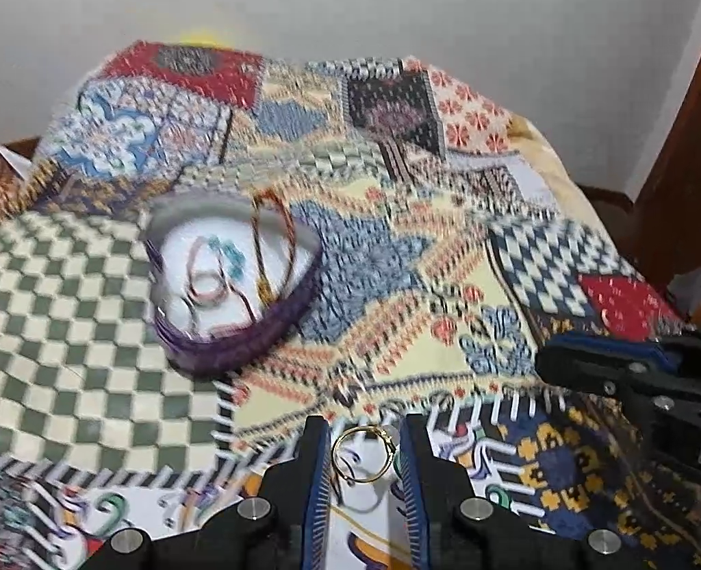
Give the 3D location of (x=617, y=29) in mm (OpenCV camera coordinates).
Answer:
(1086, -1106, 1252)

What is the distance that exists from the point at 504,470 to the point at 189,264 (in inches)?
7.30

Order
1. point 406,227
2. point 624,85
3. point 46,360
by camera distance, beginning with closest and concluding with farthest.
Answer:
1. point 46,360
2. point 406,227
3. point 624,85

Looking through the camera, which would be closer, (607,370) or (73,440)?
(607,370)

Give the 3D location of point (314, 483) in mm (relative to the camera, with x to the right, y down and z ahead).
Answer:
(-8, 44, 86)

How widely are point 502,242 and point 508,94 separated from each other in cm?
147.9

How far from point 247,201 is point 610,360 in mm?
206

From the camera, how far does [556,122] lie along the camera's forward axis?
157.9 cm

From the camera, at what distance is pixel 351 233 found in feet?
0.94

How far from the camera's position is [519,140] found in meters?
0.64

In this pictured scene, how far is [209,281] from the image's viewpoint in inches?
8.41

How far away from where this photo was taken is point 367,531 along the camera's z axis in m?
0.12

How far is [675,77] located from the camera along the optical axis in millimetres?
1415

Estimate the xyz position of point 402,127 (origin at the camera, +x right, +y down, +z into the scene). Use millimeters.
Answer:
(78, -246, 619)

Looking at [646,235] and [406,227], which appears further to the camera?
[646,235]

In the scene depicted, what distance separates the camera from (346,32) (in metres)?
1.21

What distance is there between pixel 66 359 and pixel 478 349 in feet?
0.70

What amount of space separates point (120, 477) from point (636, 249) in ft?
7.08

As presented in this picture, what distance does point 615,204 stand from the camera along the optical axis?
1918 millimetres

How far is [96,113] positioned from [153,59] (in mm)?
199

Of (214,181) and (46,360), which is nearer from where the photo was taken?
(46,360)

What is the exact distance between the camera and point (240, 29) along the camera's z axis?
113.3 centimetres

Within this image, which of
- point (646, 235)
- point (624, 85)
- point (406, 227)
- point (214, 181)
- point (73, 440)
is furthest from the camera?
point (646, 235)
